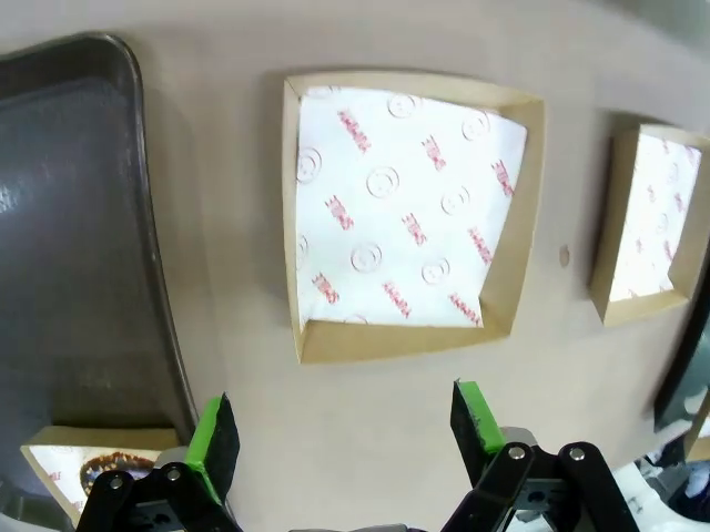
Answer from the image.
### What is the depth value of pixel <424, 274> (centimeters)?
23.9 centimeters

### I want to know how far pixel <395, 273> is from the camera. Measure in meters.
0.235 meters

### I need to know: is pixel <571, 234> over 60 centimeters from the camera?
no

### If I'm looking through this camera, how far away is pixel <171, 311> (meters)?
0.218 meters

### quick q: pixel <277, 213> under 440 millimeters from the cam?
yes

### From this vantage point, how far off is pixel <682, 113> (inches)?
9.1 inches

